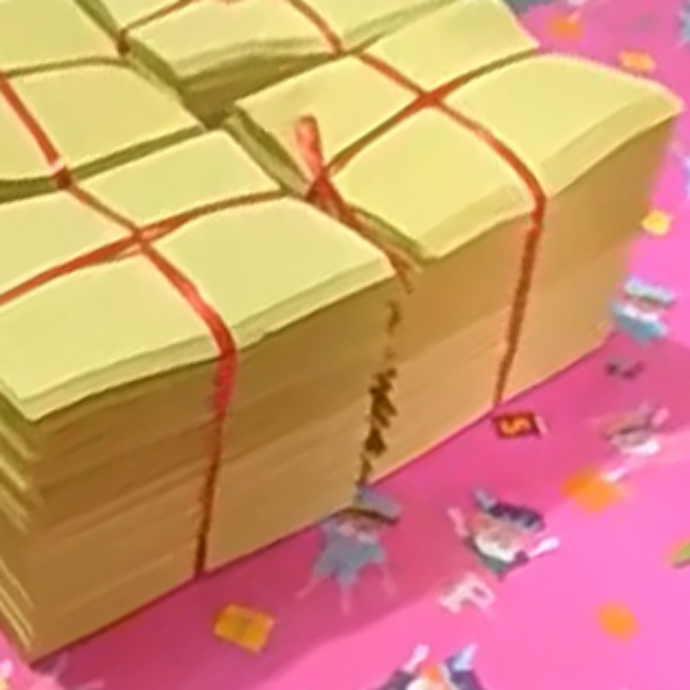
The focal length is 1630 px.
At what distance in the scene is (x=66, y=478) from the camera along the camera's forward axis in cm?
57.3

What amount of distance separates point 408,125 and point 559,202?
0.233ft

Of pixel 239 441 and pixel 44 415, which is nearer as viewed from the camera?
pixel 44 415

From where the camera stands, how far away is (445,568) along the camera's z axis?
2.256ft

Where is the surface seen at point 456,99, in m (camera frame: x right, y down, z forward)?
(0.047, -0.105, 0.708)

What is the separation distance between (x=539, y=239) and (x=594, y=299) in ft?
0.30

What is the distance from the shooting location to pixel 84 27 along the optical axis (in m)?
0.77

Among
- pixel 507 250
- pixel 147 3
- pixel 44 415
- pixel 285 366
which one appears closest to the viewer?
pixel 44 415

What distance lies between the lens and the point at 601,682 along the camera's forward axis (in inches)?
25.44

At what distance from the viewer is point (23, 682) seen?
0.62 meters

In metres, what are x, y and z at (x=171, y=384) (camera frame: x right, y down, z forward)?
(-0.062, 0.014, 0.579)

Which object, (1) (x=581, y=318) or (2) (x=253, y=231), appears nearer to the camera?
(2) (x=253, y=231)

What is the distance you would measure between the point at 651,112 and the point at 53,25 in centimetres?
28.1

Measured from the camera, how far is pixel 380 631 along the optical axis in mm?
655

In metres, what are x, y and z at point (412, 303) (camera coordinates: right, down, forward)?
(0.027, -0.017, 0.659)

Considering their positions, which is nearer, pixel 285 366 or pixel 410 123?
pixel 285 366

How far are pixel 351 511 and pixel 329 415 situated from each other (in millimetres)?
69

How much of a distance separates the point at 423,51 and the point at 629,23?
328 millimetres

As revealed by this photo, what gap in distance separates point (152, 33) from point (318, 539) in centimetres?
25.4

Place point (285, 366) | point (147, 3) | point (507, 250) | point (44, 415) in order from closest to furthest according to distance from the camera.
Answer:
point (44, 415) < point (285, 366) < point (507, 250) < point (147, 3)

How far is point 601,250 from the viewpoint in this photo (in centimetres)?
74.5

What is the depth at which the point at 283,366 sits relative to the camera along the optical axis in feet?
2.01

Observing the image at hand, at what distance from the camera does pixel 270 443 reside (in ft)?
2.08
